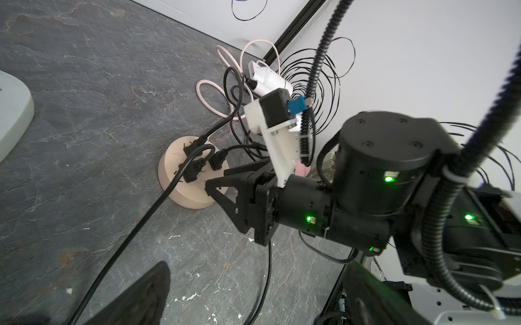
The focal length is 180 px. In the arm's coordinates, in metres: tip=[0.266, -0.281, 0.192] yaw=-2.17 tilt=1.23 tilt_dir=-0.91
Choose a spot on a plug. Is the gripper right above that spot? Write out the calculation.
Plug: pixel (194, 168)
Going straight down, the gripper lands at: (152, 291)
Gap right in the image ≈ 0.000 m
Gap up in the image ≈ 0.138 m
Image right, in the arm's axes = (cos(yaw), sin(yaw)) = (cos(-2.17), sin(-2.17)) = (-0.564, -0.826)
Image up, in the arm's axes = (-sin(yaw), cos(yaw)) = (0.826, -0.564)
Move = gap right * image right + gap up * image up = 0.000 * (-0.564, -0.826) + 0.138 * (0.826, -0.564) = (0.114, -0.078) m
New position = tip + move = (0.266, -0.281) + (0.114, -0.078) = (0.380, -0.359) m
Distance to move = sqrt(0.114^2 + (-0.078)^2) = 0.138 m
Lined up (within 0.02 m)? 0.138 >= 0.02, so no
